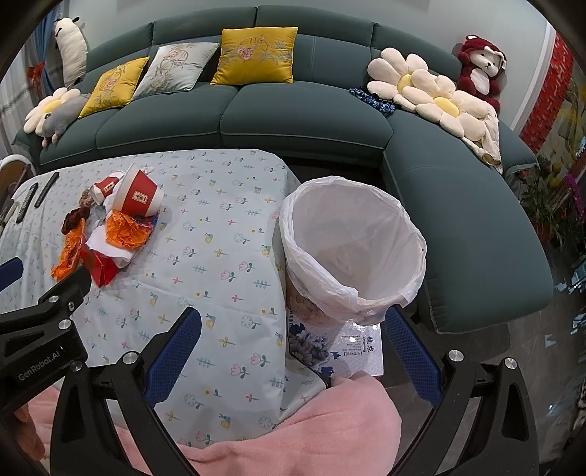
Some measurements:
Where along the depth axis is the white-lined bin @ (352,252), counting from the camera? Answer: 528 millimetres
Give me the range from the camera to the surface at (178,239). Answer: 339 millimetres
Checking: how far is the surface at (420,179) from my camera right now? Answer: 613 millimetres
